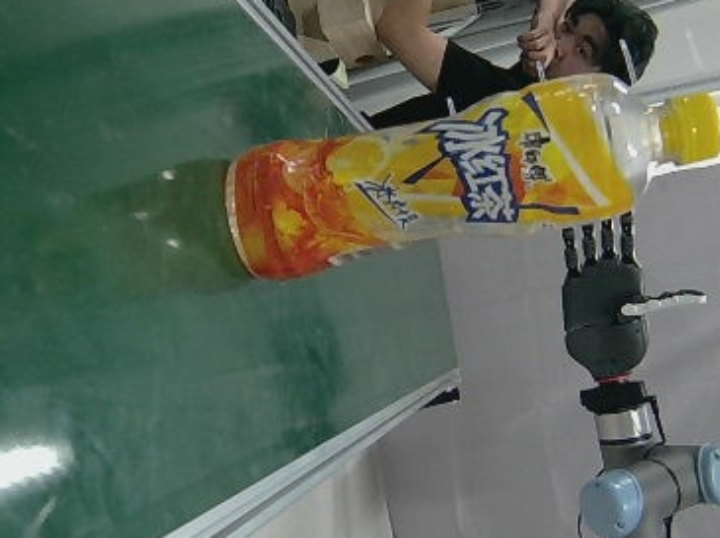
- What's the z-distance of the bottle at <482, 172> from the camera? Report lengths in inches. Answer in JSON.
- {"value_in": 16.1}
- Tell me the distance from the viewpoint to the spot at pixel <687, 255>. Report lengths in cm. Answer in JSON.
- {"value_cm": 158.4}
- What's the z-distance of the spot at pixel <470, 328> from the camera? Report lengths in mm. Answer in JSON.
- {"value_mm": 1650}
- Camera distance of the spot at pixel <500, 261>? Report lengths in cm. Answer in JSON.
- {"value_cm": 165.0}
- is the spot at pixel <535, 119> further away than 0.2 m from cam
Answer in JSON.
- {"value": true}
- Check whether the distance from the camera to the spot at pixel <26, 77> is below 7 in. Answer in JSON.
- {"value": false}
